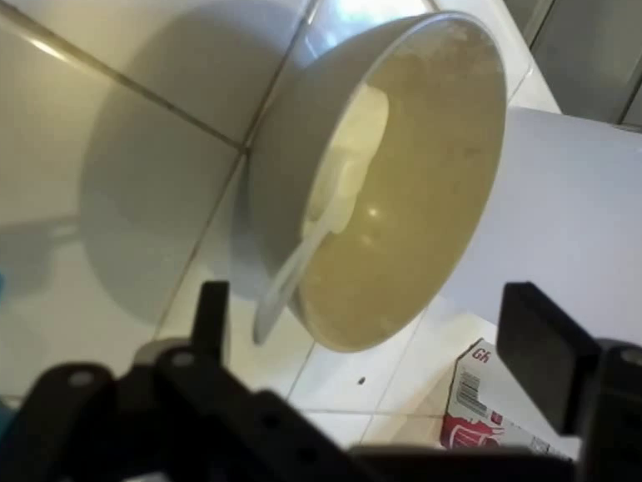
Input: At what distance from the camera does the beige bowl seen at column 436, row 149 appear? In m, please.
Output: About 0.267 m
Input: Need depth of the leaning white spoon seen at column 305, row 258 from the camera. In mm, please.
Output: About 190 mm
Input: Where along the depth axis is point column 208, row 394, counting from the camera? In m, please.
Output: About 0.105 m
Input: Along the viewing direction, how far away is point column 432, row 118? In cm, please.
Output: About 26.0 cm
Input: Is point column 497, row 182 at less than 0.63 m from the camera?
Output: Yep
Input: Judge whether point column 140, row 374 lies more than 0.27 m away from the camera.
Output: Nope
